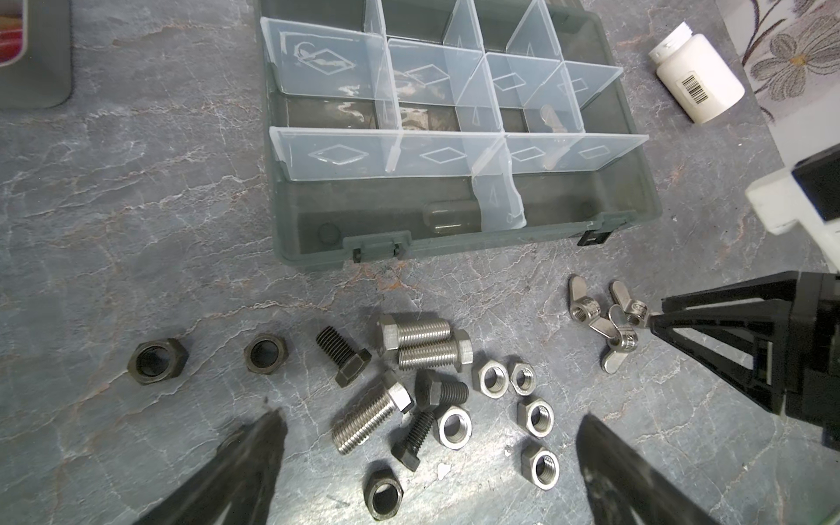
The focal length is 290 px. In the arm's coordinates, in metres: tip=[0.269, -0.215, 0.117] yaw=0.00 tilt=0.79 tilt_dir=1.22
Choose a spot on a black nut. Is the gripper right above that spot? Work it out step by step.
Black nut: pixel (159, 358)
Where the gripper would land: (377, 386)
Error right in the image ≈ -0.118 m
Error up in the image ≈ 0.017 m
Image right, in the arm's axes = (cos(yaw), sin(yaw)) = (cos(0.00), sin(0.00)) = (1.000, 0.000)
Image up, in the arm's axes = (-sin(yaw), cos(yaw)) = (0.000, 1.000)
Move = error right * image right + error up * image up = -0.118 * (1.000, 0.000) + 0.017 * (0.000, 1.000) = (-0.118, 0.017) m
Goal = tip + move = (0.269, -0.215) + (-0.118, 0.017) = (0.151, -0.198) m
Length of the move = sqrt((-0.118)^2 + 0.017^2) = 0.119 m
Lined up (within 0.02 m)? 0.119 >= 0.02, so no
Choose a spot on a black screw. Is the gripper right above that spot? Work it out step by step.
Black screw: pixel (404, 451)
Where the gripper would land: (377, 386)
Error right in the image ≈ 0.017 m
Error up in the image ≈ -0.035 m
Image right, in the arm's axes = (cos(yaw), sin(yaw)) = (cos(0.00), sin(0.00)) = (1.000, 0.000)
Image up, in the arm's axes = (-sin(yaw), cos(yaw)) = (0.000, 1.000)
Move = error right * image right + error up * image up = 0.017 * (1.000, 0.000) + (-0.035) * (0.000, 1.000) = (0.017, -0.035) m
Goal = tip + move = (0.269, -0.215) + (0.017, -0.035) = (0.286, -0.250) m
Length of the move = sqrt(0.017^2 + (-0.035)^2) = 0.039 m
Lined up (within 0.02 m)? 0.039 >= 0.02, so no
